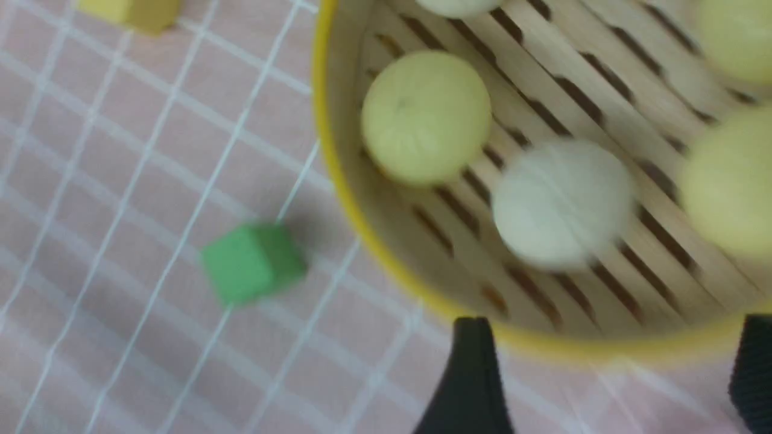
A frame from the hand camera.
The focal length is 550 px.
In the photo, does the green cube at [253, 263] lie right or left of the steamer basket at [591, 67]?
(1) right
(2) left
(2) left
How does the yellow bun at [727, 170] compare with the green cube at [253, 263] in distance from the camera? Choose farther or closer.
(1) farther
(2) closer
(2) closer
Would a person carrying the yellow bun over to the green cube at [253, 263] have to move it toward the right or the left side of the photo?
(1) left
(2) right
(1) left
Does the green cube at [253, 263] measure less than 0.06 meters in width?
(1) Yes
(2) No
(1) Yes
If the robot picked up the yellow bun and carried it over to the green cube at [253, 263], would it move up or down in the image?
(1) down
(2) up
(1) down
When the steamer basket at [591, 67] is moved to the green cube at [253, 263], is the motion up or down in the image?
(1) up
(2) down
(2) down
